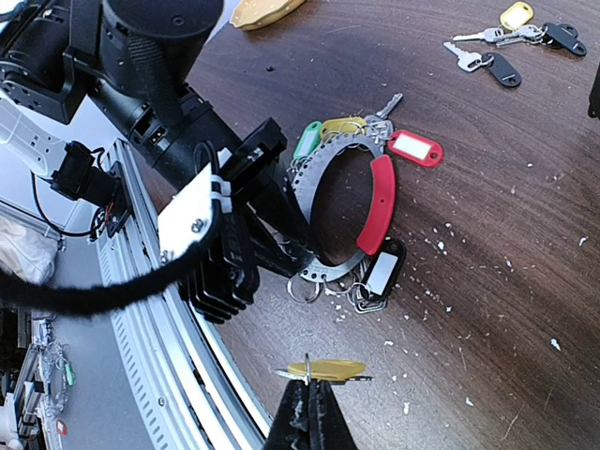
In camera coordinates, the spot at (154, 178) has a depth of 45.9 cm.
The spot at (537, 395) appears at a camera distance of 13.5 cm.
In terms of distance to the camera, between the spot at (187, 398) and the spot at (400, 346) the larger belongs to the spot at (187, 398).
Of the spot at (431, 172) and the spot at (236, 115), the lower depth value goes to the spot at (431, 172).
The spot at (479, 336) lies at roughly 17.0 cm from the camera.
